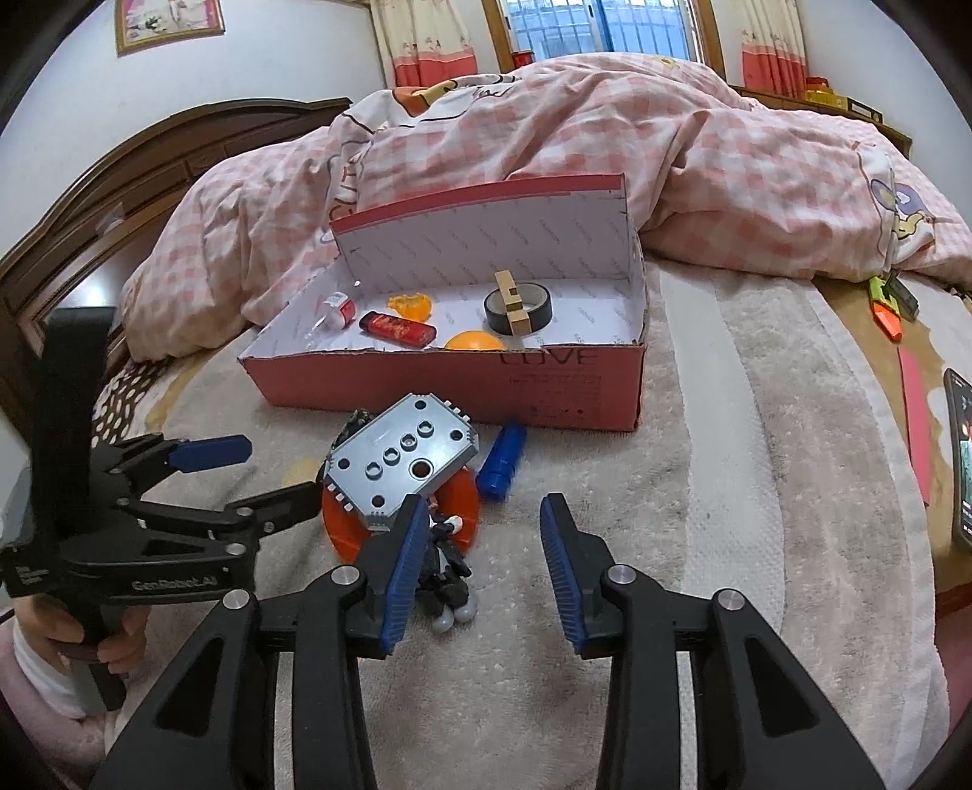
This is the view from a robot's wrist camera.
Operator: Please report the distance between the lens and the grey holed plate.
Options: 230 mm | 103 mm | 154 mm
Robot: 154 mm
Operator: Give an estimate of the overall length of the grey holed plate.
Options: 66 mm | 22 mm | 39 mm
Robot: 66 mm
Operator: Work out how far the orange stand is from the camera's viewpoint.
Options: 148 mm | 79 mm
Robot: 148 mm
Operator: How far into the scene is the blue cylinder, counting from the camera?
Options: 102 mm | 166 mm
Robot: 166 mm
